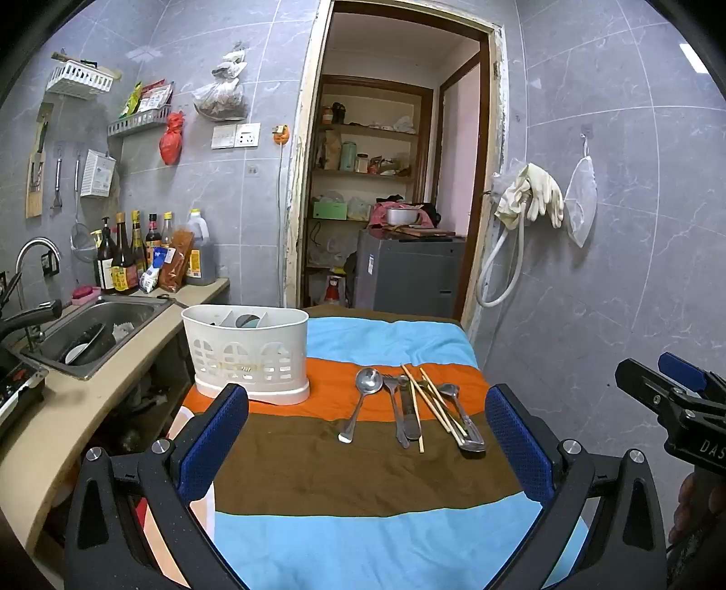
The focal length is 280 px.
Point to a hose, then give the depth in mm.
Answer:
[520,246], 850 mm

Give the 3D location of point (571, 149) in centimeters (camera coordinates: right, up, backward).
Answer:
(67.0, 50.6, -60.7)

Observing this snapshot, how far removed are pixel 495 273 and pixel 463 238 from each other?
0.495 m

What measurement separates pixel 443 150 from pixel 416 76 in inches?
30.24

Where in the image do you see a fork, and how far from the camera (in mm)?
(395, 409), 394 mm

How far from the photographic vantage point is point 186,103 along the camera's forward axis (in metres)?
0.654

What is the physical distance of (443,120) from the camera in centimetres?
171.2

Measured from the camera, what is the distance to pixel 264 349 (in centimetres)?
34.8

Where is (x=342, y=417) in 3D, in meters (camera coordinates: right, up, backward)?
(-0.032, -0.158, -0.374)

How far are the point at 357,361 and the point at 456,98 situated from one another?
1.908m

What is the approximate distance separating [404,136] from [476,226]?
142.2 centimetres

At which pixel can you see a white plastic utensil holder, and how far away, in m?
(247,350), 0.343 m

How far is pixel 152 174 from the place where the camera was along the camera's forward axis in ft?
2.394

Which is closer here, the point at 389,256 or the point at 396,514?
the point at 396,514

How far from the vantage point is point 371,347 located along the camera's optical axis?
1.860 feet

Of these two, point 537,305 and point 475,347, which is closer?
point 537,305

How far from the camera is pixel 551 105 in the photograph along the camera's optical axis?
25.05 inches

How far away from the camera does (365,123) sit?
6.372 feet

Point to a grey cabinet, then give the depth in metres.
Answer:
(409, 272), 1.386 metres

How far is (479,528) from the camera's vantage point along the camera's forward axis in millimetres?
202

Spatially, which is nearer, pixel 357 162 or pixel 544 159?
pixel 544 159

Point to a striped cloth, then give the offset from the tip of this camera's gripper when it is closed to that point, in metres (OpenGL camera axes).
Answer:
[363,477], offset (-0.001, -0.158, -0.142)

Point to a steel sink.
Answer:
[100,327]
